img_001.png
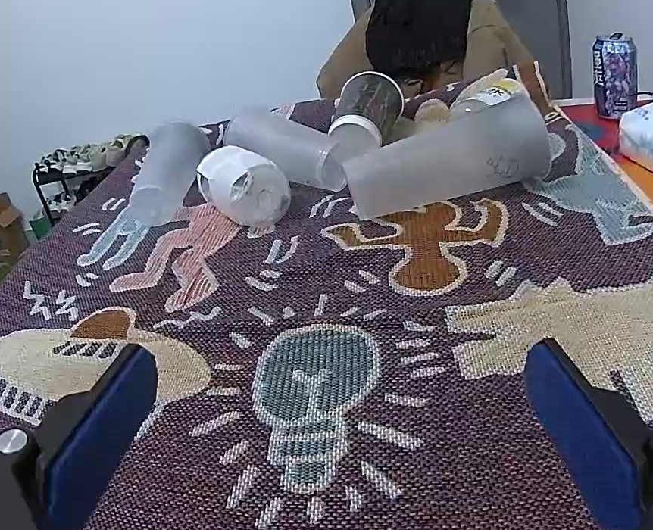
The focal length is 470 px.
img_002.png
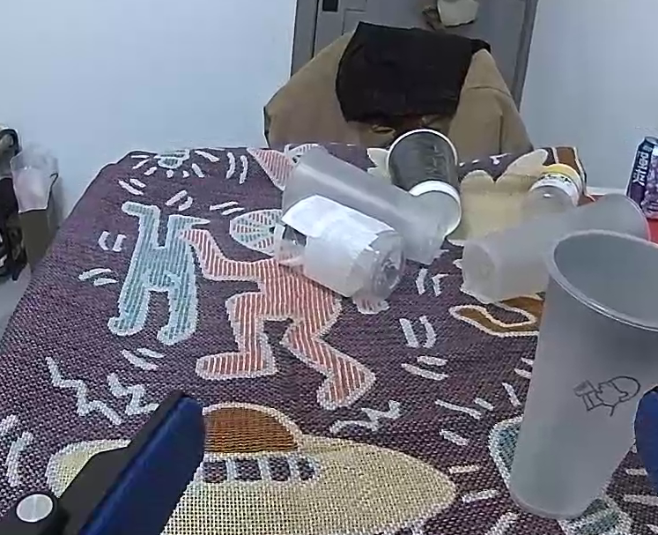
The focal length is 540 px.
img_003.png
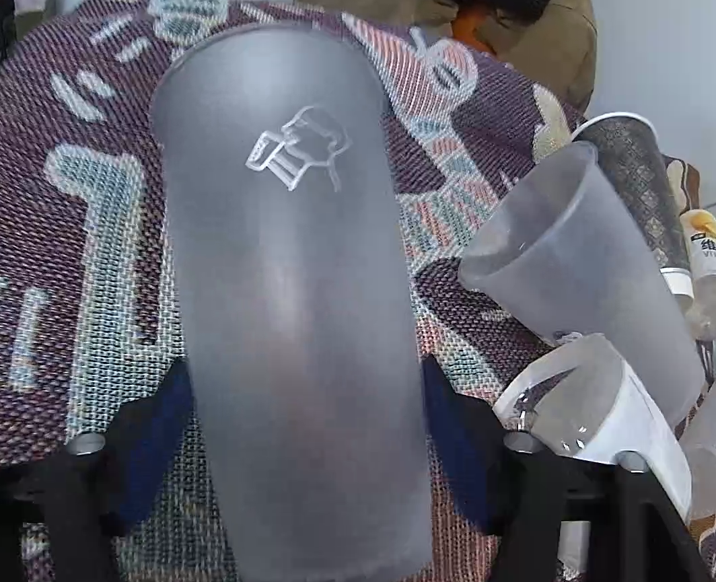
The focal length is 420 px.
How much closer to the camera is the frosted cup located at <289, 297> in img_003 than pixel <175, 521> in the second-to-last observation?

6.5 inches.

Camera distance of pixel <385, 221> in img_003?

4.5 inches.

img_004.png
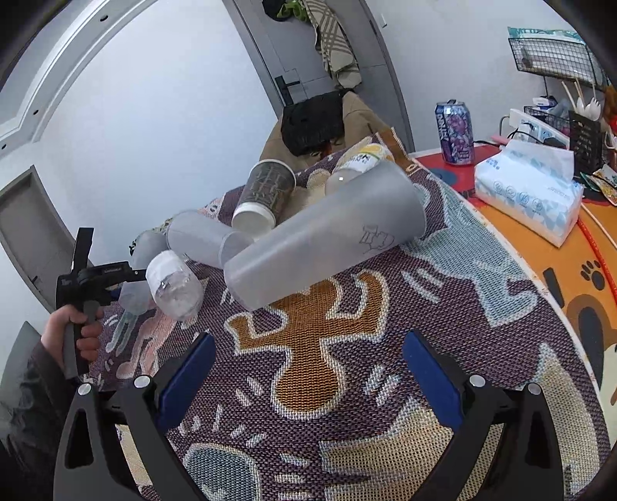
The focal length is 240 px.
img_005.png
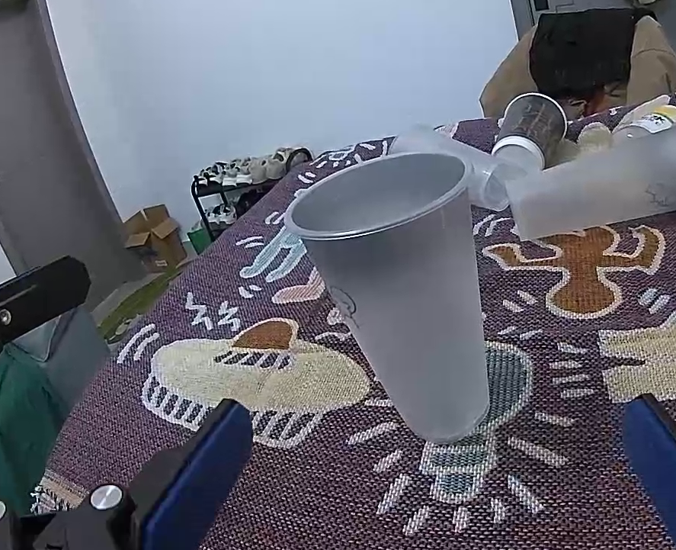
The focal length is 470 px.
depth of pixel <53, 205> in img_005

95.4 inches.

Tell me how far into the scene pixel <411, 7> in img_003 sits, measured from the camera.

25.5 inches.

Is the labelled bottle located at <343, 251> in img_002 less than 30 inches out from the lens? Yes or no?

Yes.

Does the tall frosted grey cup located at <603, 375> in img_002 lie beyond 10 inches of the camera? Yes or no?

No.

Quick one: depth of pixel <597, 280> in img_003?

5.9 inches.

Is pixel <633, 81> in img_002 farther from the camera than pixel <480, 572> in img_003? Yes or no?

Yes.

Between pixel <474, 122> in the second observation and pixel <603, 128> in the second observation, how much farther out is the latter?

16.9 inches.

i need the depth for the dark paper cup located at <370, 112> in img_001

20.8 inches.

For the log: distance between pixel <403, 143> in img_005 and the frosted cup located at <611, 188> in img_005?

10.6 inches.

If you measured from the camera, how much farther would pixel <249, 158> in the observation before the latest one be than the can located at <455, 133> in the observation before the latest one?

50.5 inches.

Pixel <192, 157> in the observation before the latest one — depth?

59.5 inches.

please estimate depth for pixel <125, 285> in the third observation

5.3 inches.

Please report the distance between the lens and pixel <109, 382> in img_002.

13.9 inches.

